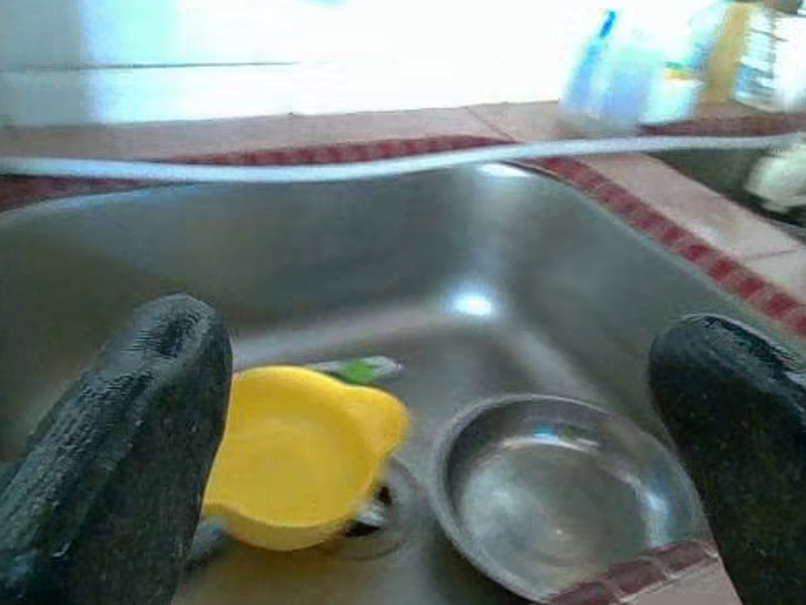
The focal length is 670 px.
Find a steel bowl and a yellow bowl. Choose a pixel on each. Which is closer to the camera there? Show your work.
Steel bowl: at (564, 487), depth ~ 43.4 cm
Yellow bowl: at (289, 454), depth ~ 37.7 cm
Depths: 37.7 < 43.4
Closer to the camera: yellow bowl
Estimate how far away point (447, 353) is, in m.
0.526
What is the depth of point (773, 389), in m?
0.075
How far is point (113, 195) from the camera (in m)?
0.387
